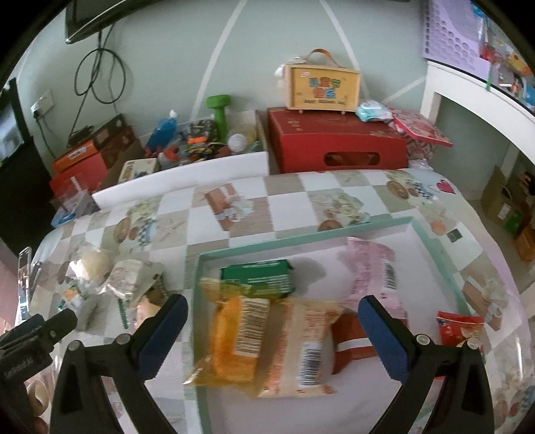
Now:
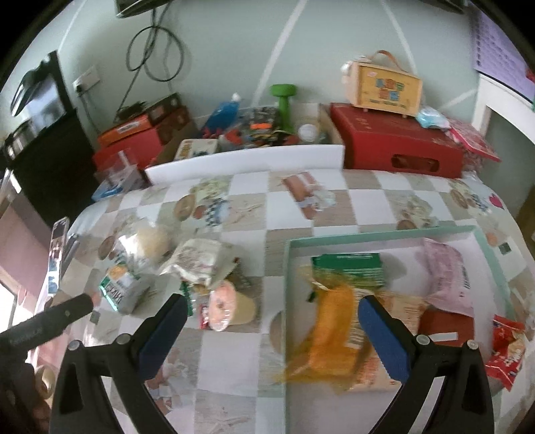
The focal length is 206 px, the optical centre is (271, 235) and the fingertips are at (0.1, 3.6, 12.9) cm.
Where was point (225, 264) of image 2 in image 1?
[145, 281]
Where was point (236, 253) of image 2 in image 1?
[156, 270]
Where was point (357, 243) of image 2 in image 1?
[268, 251]
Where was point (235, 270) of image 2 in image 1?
[158, 286]
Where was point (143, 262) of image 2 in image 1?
[89, 284]
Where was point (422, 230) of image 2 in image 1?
[346, 228]
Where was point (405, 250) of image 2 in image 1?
[326, 251]
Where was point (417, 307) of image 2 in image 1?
[323, 313]
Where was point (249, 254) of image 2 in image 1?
[172, 269]
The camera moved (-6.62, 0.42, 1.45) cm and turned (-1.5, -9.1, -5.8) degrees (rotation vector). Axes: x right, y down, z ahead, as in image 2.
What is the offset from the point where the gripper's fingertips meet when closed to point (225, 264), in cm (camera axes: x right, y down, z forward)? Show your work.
Match in image 1: (145, 281)
Lens distortion: too large to triangulate
Depth ≈ 20.3 cm
Right of the camera = (x - centre x) × depth / focal length = (225 - 271) × 20.3 / 206 = -4.5 cm
Down from the camera = (y - centre y) × depth / focal length = (264 - 235) × 20.3 / 206 = 2.9 cm
From the fingertips = (right, down, depth) - fingertips = (-4.5, 2.9, 20.3) - (0.1, 3.6, 12.9) = (-4.6, -0.7, 7.4) cm
If I closed now, would that point be between the fingertips? no
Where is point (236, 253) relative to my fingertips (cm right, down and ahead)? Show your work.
Match in image 1: (156, 270)
Lens distortion: too large to triangulate
Depth ≈ 21.8 cm
Right of the camera = (x - centre x) × depth / focal length = (236 - 271) × 21.8 / 206 = -3.7 cm
Down from the camera = (y - centre y) × depth / focal length = (253 - 235) × 21.8 / 206 = 1.9 cm
From the fingertips = (right, down, depth) - fingertips = (-3.7, 1.9, 21.8) - (0.1, 3.6, 12.9) = (-3.8, -1.7, 8.9) cm
If I closed now, would that point be between the fingertips? no
